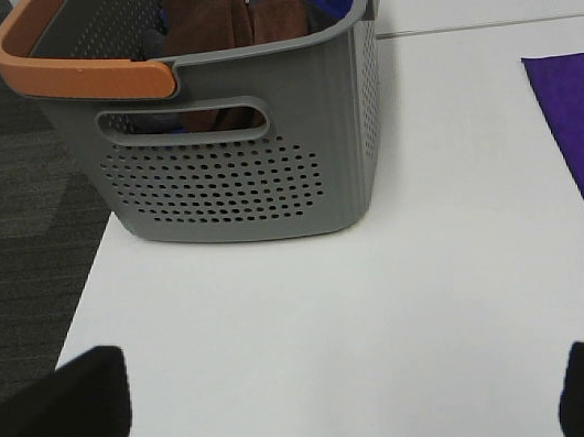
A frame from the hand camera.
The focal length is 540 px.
| gripper lateral delta to the orange handle at 85,66 | Left 159 millimetres. |
| Up/down to aim the gripper at the orange handle at 85,66 (camera frame) | Up. |
| approach-axis distance from the fingertips to the orange handle at 85,66 | 260 millimetres. |
